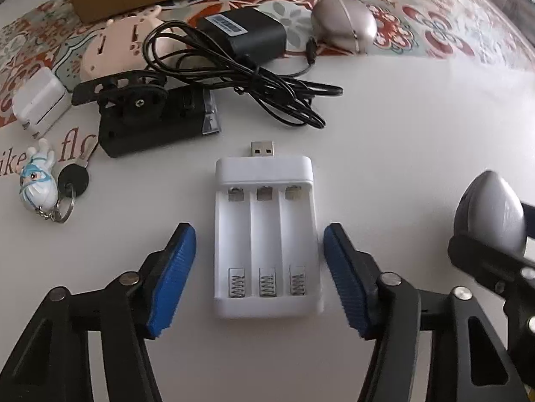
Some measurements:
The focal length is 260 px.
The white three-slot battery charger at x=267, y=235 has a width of 5 cm.
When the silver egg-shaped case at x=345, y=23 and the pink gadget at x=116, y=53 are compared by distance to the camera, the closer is the pink gadget.
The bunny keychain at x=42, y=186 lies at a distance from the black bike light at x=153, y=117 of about 8 cm.
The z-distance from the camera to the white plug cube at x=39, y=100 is 13 cm.
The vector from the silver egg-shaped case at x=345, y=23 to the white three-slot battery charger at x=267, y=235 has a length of 15 cm.
